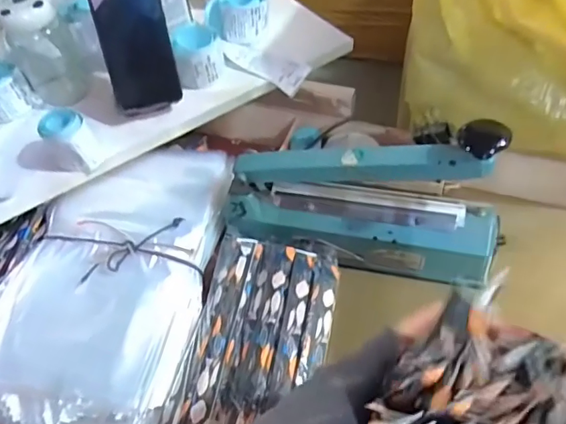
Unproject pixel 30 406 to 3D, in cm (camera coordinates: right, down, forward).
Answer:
(-25.0, 19.3, 48.4)

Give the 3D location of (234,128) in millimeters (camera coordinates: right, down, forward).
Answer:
(-71, -122, 713)

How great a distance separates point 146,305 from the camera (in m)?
0.515

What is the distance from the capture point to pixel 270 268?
54.6 centimetres

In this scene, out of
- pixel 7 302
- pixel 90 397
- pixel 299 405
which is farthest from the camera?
pixel 7 302

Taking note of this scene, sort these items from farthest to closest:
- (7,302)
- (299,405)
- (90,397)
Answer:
(7,302) → (90,397) → (299,405)

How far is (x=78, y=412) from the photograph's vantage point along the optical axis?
47.0 cm

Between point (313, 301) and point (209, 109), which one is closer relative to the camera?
point (313, 301)

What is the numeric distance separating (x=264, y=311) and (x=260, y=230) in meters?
0.115

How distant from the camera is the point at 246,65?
63.6 cm

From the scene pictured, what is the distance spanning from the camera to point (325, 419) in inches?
10.84

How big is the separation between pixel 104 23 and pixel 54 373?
371 millimetres

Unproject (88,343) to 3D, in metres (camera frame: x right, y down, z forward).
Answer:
(-0.197, 0.133, 0.494)

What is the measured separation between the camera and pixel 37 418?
48.2 cm

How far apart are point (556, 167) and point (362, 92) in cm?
104.4

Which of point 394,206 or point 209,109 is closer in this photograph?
point 394,206

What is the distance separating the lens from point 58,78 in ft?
2.096

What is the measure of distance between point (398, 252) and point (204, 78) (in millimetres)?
320

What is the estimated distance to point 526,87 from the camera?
51.8 cm

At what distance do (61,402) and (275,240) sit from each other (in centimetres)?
27.6

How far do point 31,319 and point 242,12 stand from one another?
453mm

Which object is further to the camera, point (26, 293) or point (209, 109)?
point (209, 109)

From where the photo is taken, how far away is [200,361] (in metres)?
0.488
